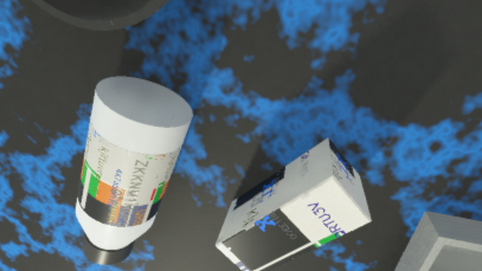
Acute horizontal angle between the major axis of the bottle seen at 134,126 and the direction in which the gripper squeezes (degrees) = 65°
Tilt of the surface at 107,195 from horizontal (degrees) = 4°
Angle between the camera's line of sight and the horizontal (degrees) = 64°
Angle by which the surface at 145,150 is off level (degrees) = 32°
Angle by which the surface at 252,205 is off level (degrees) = 90°
